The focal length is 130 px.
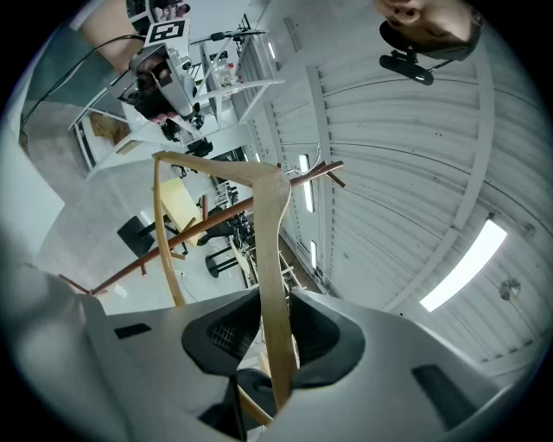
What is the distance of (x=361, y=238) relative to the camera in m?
2.44

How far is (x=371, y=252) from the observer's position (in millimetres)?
2280

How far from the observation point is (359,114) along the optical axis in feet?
4.39

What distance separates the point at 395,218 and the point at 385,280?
55.39 inches

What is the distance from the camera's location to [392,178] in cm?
137.5

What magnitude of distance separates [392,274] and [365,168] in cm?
196.5

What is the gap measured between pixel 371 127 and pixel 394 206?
1.16 meters

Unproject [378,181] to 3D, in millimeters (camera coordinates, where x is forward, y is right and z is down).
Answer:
(1610, 1517, -590)

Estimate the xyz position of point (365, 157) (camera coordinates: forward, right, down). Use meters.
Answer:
(1.633, 1.344, -0.964)

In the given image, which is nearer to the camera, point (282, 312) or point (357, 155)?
point (282, 312)

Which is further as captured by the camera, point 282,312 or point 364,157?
point 364,157

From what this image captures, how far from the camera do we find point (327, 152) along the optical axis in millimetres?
2265

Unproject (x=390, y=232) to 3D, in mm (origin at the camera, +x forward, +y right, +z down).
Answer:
(1734, 1847, 186)

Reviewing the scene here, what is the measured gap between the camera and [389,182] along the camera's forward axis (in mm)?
1454

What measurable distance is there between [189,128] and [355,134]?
98.92 inches

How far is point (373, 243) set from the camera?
2.16 m

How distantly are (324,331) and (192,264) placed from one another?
8.959 feet

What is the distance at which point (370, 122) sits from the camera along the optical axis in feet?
4.15

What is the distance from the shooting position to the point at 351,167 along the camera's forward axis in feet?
6.51
